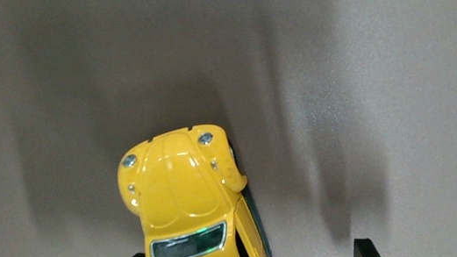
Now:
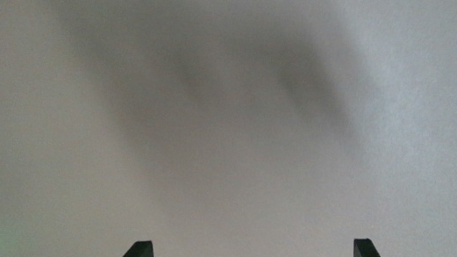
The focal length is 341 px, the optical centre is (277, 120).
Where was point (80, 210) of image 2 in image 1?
out of view
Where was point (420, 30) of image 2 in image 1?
out of view
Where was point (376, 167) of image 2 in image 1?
[419, 246]
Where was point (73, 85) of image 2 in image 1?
out of view
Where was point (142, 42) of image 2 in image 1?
out of view
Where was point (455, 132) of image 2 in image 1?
out of view
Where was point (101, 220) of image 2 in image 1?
out of view
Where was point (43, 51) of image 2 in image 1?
out of view
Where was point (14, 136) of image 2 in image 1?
out of view
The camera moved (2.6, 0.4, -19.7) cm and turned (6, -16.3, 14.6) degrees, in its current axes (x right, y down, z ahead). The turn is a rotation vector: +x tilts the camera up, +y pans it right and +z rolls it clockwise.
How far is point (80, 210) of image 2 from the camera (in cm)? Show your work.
Match in image 1: out of view, so can't triangulate
Depth ≈ 39.5 cm
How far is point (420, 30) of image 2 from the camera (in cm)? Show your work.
Match in image 1: out of view, so can't triangulate
Depth ≈ 29.3 cm
